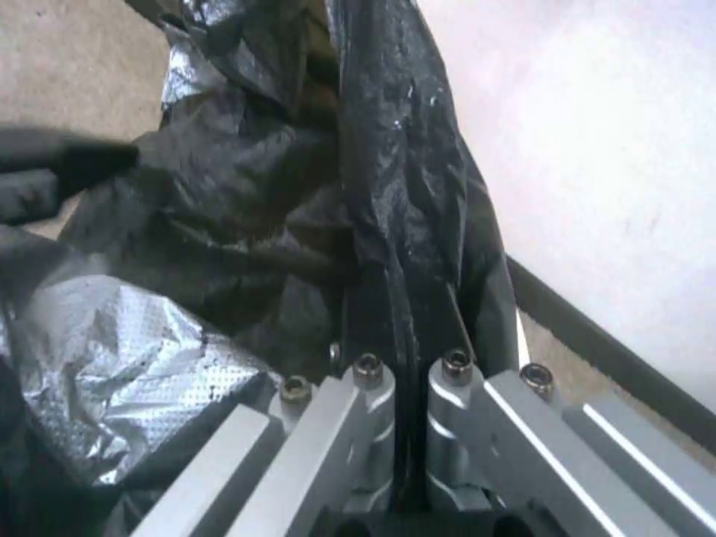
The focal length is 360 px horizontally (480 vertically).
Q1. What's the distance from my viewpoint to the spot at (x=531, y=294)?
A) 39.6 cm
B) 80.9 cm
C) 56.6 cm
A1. C)

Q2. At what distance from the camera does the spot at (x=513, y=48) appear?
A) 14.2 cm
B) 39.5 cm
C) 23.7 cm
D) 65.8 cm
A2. B)

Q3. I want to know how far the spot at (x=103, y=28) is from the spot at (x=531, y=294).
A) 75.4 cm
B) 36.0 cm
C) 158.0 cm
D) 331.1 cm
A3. A)

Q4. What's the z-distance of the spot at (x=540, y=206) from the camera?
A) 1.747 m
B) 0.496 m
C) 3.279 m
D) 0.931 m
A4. B)

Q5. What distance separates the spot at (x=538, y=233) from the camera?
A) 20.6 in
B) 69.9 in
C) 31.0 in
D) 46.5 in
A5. A)

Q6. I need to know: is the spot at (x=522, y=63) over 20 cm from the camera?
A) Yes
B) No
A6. A)

